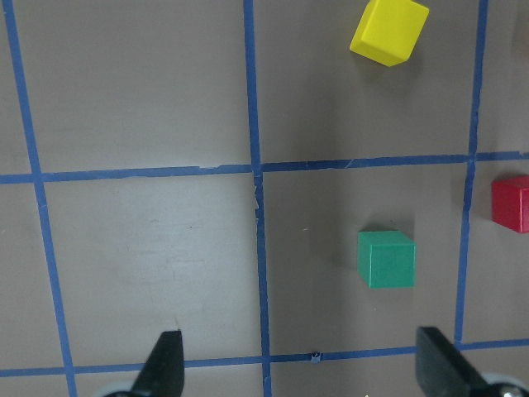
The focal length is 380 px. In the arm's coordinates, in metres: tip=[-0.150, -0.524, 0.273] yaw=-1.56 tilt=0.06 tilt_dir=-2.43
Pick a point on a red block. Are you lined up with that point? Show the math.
Red block: at (509, 192)
Spot straight below the gripper: (268, 210)
Error right in the picture ~ 0.256 m
Error up in the picture ~ 0.019 m
Picture right, in the arm's axes = (cos(yaw), sin(yaw)) = (cos(-1.56), sin(-1.56)) = (0.011, -1.000)
Picture up, in the arm's axes = (-sin(yaw), cos(yaw)) = (1.000, 0.011)
Move = error right * picture right + error up * picture up = 0.256 * (0.011, -1.000) + 0.019 * (1.000, 0.011) = (0.022, -0.256) m
Goal = tip + move = (-0.150, -0.524) + (0.022, -0.256) = (-0.128, -0.780) m
Distance to move = sqrt(0.022**2 + (-0.256)**2) = 0.257 m
Lined up (within 0.02 m)? 0.257 >= 0.02, so no
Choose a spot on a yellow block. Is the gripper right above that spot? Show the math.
Yellow block: at (390, 26)
Spot straight below the gripper: (268, 210)
Error right in the picture ~ 0.114 m
Error up in the picture ~ 0.181 m
Picture right, in the arm's axes = (cos(yaw), sin(yaw)) = (cos(-1.56), sin(-1.56)) = (0.011, -1.000)
Picture up, in the arm's axes = (-sin(yaw), cos(yaw)) = (1.000, 0.011)
Move = error right * picture right + error up * picture up = 0.114 * (0.011, -1.000) + 0.181 * (1.000, 0.011) = (0.182, -0.112) m
Goal = tip + move = (-0.150, -0.524) + (0.182, -0.112) = (0.032, -0.636) m
Distance to move = sqrt(0.182**2 + (-0.112)**2) = 0.214 m
Lined up (within 0.02 m)? 0.214 >= 0.02, so no
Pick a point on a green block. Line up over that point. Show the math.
Green block: at (386, 252)
Spot straight below the gripper: (268, 210)
Error right in the picture ~ 0.119 m
Error up in the picture ~ -0.038 m
Picture right, in the arm's axes = (cos(yaw), sin(yaw)) = (cos(-1.56), sin(-1.56)) = (0.011, -1.000)
Picture up, in the arm's axes = (-sin(yaw), cos(yaw)) = (1.000, 0.011)
Move = error right * picture right + error up * picture up = 0.119 * (0.011, -1.000) + (-0.038) * (1.000, 0.011) = (-0.037, -0.119) m
Goal = tip + move = (-0.150, -0.524) + (-0.037, -0.119) = (-0.187, -0.643) m
Distance to move = sqrt((-0.037)**2 + (-0.119)**2) = 0.125 m
Lined up before moving (within 0.02 m)? 0.125 >= 0.02, so no
